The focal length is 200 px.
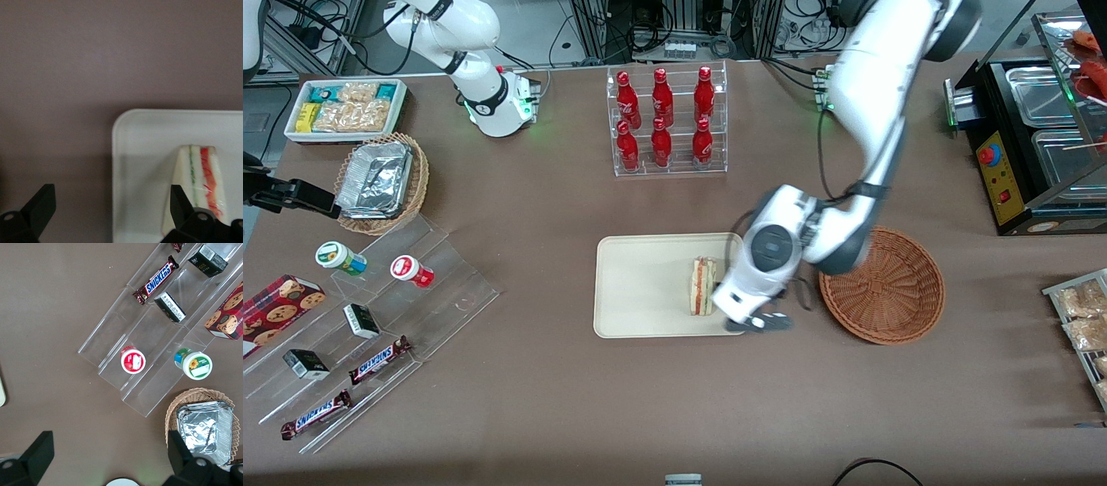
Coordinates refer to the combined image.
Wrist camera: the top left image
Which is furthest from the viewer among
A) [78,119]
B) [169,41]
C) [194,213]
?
[78,119]

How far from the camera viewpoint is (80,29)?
0.252m

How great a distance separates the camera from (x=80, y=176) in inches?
11.40

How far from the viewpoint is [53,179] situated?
0.957 feet

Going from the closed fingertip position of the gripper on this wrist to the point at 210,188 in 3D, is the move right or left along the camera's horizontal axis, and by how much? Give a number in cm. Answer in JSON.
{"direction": "right", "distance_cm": 11.7}

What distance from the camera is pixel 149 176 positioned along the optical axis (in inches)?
11.16

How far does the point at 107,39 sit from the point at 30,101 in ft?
0.436

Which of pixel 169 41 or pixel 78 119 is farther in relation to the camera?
pixel 78 119

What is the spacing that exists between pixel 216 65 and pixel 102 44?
0.495 ft

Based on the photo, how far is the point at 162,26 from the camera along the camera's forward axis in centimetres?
24.7

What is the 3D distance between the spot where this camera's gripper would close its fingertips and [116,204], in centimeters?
14.5

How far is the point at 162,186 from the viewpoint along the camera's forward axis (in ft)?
0.937

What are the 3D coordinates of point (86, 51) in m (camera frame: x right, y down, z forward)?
(-0.045, -0.090, 0.257)

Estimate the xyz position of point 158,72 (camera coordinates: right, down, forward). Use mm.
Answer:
(49, -64, 258)

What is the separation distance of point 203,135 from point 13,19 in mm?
291

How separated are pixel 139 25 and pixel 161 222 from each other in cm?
28.2

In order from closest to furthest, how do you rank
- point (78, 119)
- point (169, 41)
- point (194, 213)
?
point (194, 213)
point (169, 41)
point (78, 119)

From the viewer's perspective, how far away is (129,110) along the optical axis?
0.269 meters

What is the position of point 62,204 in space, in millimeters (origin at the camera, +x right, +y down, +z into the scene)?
(-90, 127, 299)

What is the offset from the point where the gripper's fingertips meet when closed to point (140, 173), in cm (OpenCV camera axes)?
(3.4, 2.1, 12.0)

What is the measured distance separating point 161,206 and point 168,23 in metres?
0.256

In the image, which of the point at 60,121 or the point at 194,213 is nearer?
the point at 194,213

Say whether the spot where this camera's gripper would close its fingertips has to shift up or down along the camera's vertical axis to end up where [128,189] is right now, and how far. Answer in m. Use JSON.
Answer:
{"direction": "down", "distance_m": 0.045}

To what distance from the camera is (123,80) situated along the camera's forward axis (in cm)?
26.2

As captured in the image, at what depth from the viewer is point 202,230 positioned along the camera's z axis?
0.091 m

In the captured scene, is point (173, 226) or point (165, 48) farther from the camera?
point (173, 226)

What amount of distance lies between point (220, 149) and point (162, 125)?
9.1 centimetres
